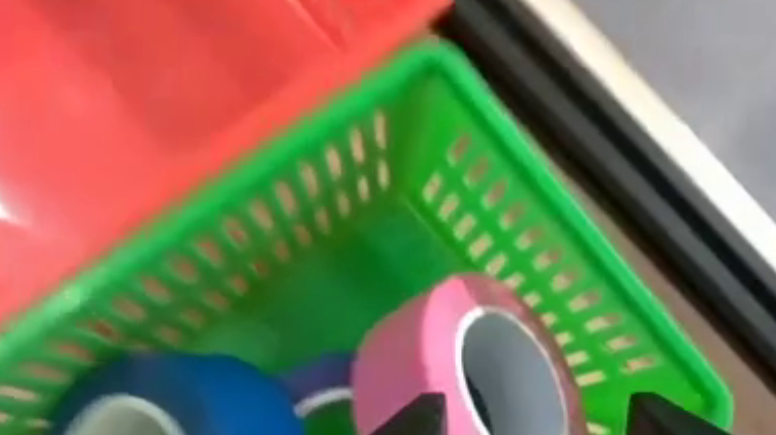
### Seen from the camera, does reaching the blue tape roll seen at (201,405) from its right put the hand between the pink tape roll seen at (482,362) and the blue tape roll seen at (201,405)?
yes

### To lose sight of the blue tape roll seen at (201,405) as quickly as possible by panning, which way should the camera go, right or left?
right

